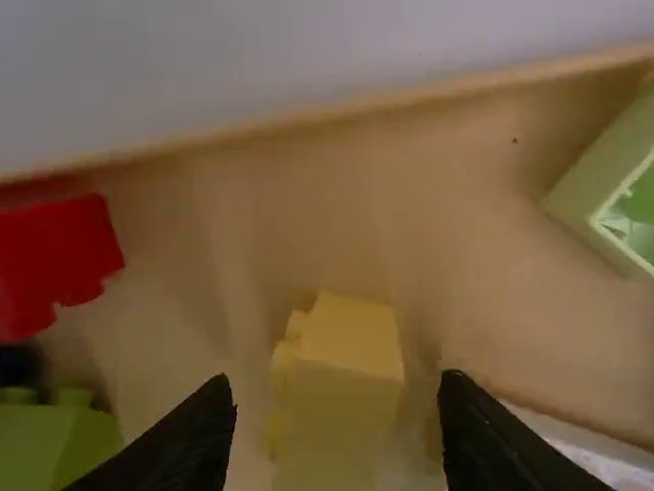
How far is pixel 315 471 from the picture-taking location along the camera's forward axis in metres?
0.077

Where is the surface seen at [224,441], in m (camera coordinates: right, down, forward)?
(-0.024, 0.042, 0.087)

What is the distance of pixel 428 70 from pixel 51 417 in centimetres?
12.2

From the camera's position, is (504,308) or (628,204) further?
(504,308)

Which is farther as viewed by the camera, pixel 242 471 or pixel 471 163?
pixel 242 471

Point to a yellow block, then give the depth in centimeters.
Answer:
(343, 400), 7.1 centimeters

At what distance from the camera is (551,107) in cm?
8.2

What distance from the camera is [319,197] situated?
9.2 cm

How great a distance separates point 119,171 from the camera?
3.76 inches

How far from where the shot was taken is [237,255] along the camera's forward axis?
98 mm

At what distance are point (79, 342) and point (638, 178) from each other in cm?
13.7

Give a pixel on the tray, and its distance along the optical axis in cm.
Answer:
(347, 112), 8.1 cm

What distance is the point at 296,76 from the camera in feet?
0.291

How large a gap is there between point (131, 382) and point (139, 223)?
4.6 centimetres

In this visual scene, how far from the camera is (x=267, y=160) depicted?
9.1 centimetres

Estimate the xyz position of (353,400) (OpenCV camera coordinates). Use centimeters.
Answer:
(0.3, 2.7, 7.1)

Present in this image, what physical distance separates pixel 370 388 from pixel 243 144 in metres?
0.059

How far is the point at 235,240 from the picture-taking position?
0.097 metres

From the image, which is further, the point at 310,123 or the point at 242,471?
the point at 242,471
